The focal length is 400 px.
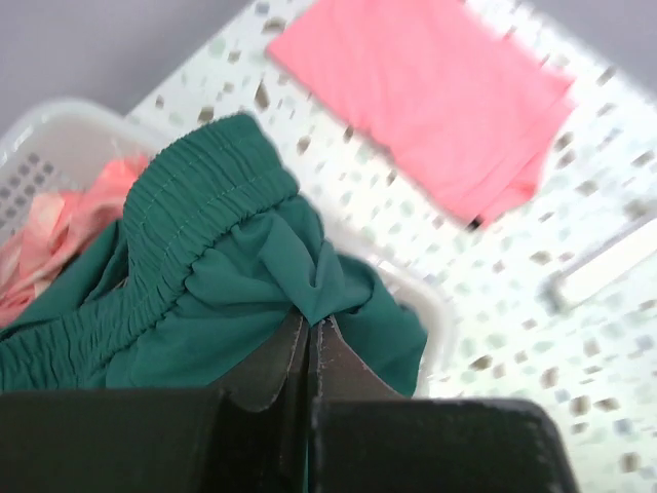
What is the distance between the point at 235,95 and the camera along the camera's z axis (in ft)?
1.39

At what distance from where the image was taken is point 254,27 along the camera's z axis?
44.5 cm

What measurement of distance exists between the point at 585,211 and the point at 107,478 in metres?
0.52

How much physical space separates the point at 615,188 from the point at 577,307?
0.510 ft

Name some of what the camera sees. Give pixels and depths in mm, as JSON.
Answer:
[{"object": "pale pink garment", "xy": [56, 231], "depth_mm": 293}, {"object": "elastic waistband", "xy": [205, 195], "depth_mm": 154}]

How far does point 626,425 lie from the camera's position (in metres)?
0.40

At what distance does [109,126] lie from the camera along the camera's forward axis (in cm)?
29.2

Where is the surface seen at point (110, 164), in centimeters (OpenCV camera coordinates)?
(-17.7, -6.7, 31.2)

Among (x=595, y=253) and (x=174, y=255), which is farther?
(x=595, y=253)

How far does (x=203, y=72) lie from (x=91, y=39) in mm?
104

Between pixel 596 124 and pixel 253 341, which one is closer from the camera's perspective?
pixel 253 341

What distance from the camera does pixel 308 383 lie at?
82 mm

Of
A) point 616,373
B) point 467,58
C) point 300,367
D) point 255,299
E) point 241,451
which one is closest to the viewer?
point 241,451

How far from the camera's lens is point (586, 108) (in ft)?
1.58

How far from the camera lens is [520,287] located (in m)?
0.42

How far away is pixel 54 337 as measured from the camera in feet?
0.74

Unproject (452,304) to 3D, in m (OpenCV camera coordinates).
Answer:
(0.118, 0.055, 0.402)

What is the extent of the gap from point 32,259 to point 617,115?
627mm
